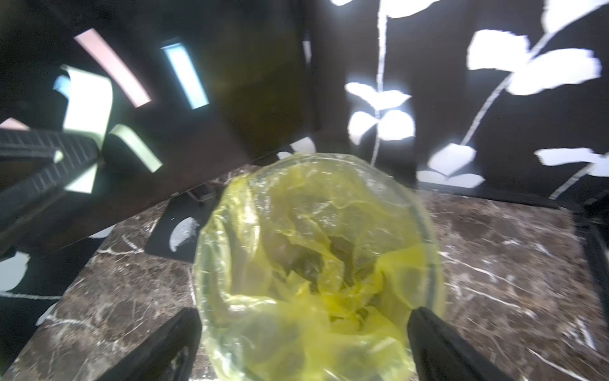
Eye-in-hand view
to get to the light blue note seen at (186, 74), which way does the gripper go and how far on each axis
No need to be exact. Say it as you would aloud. left fifteen centimetres, then up ten centimetres, then forward twenty-four centimetres
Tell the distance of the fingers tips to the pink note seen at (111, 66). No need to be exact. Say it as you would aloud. thirty-three centimetres
